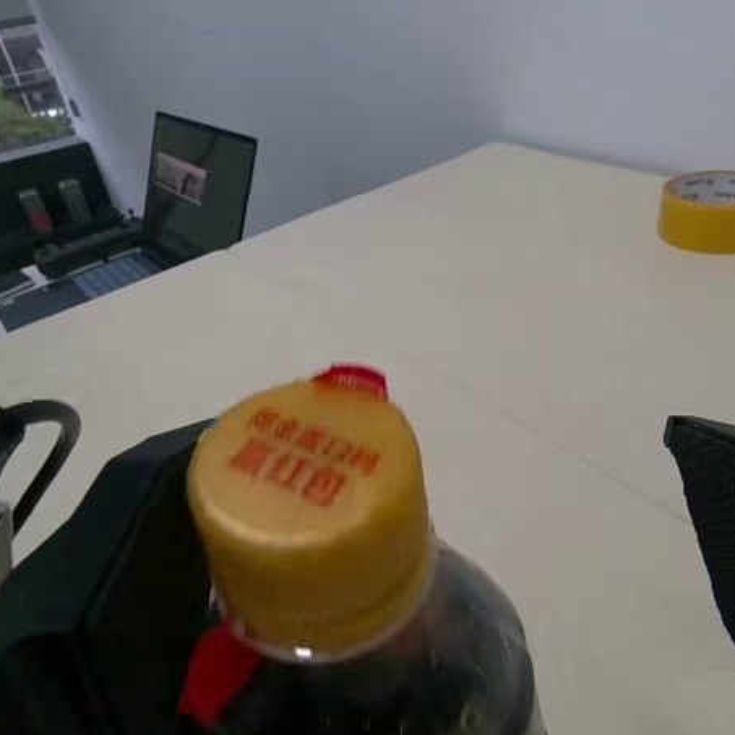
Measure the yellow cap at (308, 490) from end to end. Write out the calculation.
True size: about 3.4 cm
Endpoints: (275, 388), (358, 644)
Size in pixels = sqrt((358 - 275)^2 + (644 - 388)^2) = 269 px
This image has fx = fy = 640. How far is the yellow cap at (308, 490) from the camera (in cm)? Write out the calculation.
Distance = focal length * true size / size in pixels = 640 * 3.4 / 269 = 8.1 cm
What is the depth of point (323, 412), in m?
0.082
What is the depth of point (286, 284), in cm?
57.2
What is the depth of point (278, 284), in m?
0.574
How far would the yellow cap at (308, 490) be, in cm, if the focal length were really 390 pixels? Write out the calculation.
Distance = focal length * true size / size in pixels = 390 * 3.4 / 269 = 4.9 cm
